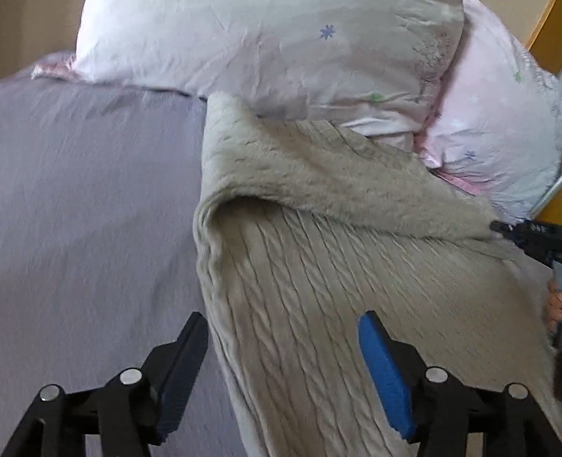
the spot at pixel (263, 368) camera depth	136 millimeters
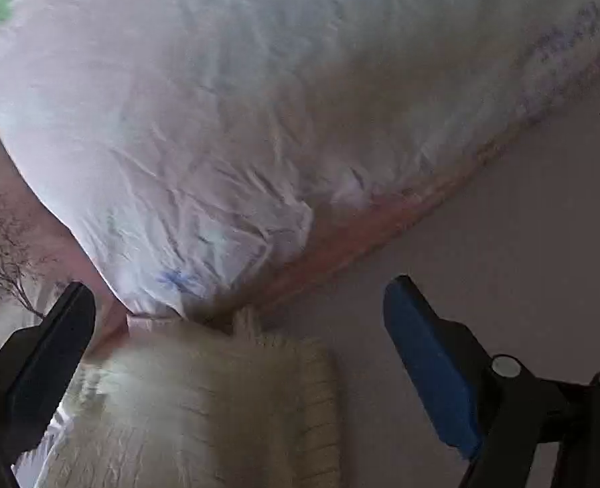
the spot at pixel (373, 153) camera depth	205 millimeters
